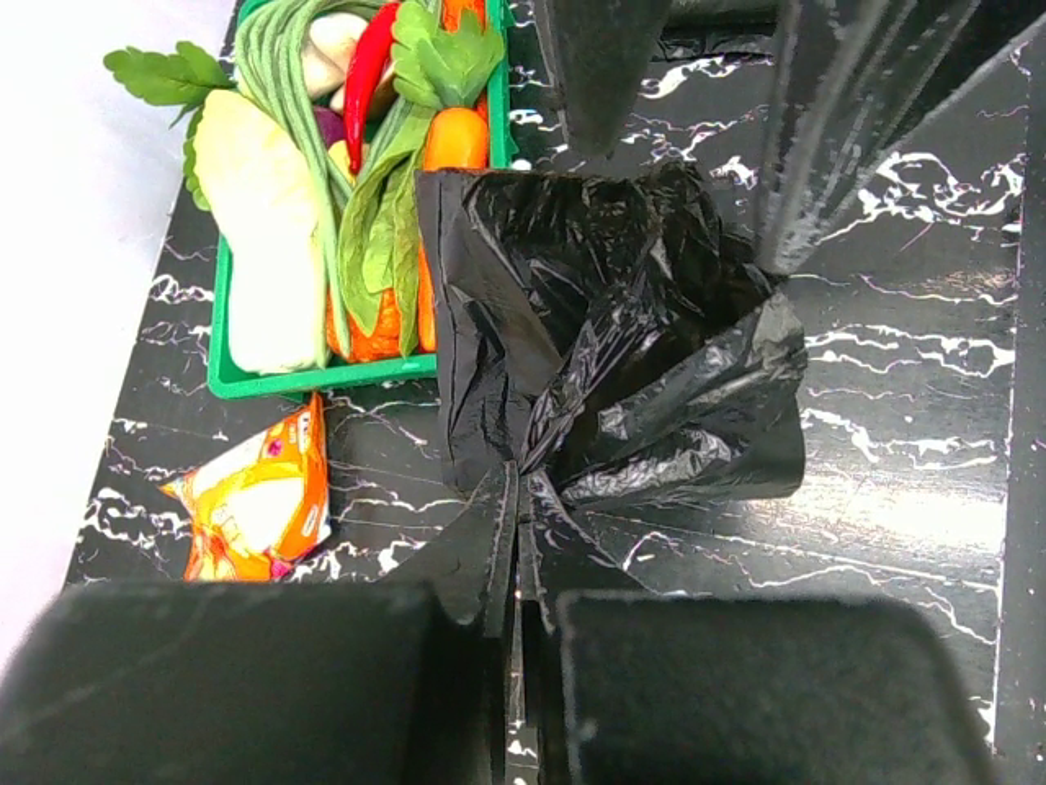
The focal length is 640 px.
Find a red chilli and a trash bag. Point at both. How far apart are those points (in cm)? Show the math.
Red chilli: pixel (371, 53), depth ≈ 50.2 cm
Trash bag: pixel (623, 355), depth ≈ 15.3 cm
Difference across the image ≈ 30.1 cm
Depth difference = 50.2 − 15.3 = 34.9 cm
Total distance = √(difference across the image² + depth difference²) = √(30.1² + 34.9²) = 46.1 cm
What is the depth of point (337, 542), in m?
0.49
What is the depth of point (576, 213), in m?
0.17
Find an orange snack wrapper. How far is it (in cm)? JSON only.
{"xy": [255, 502], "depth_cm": 47.3}
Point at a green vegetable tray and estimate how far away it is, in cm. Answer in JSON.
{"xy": [231, 383], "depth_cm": 47.7}
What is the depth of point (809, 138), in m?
0.10
